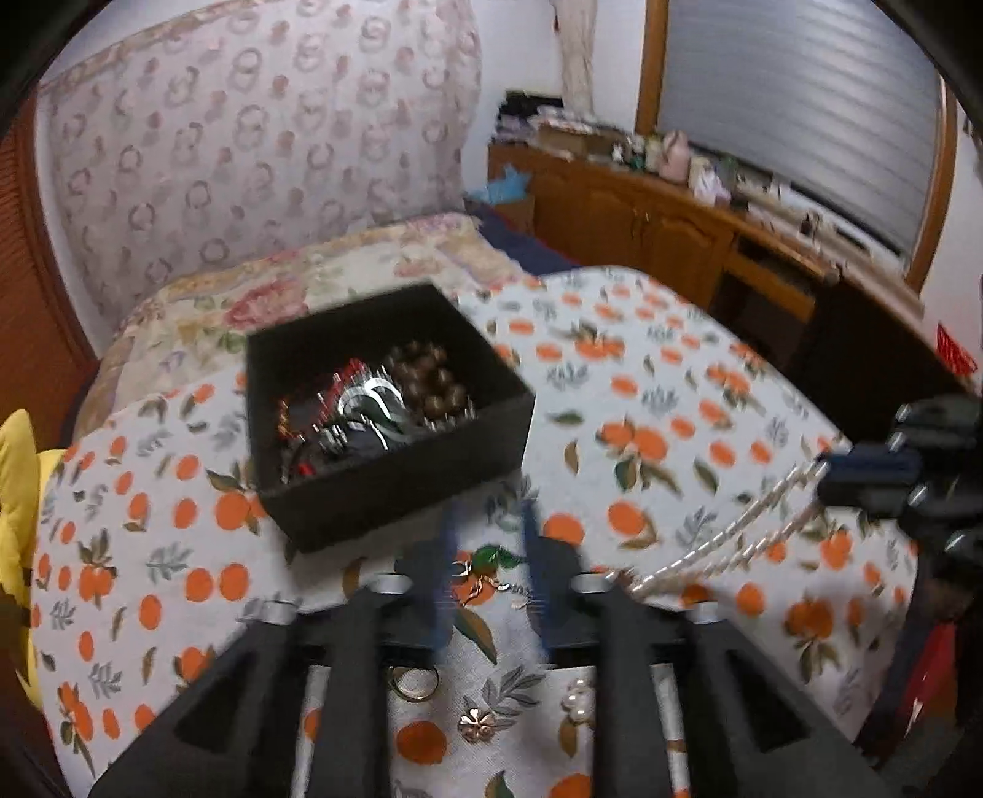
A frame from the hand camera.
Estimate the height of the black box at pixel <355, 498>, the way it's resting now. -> It stands 5.6 centimetres high.
